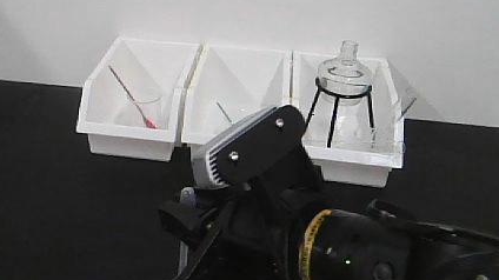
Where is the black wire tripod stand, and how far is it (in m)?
(367, 92), 0.953 m
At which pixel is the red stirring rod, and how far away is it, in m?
(148, 124), 0.994 m
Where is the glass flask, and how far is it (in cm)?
(344, 79), 84.7 cm
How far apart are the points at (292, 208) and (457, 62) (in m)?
0.725
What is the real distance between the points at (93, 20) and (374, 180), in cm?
55.4
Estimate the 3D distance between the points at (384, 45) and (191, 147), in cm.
38.7
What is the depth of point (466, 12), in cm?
93.6
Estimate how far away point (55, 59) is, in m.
1.107
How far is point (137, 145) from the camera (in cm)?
89.1
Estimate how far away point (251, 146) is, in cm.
36.2
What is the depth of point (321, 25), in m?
0.983
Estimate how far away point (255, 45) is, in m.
1.019
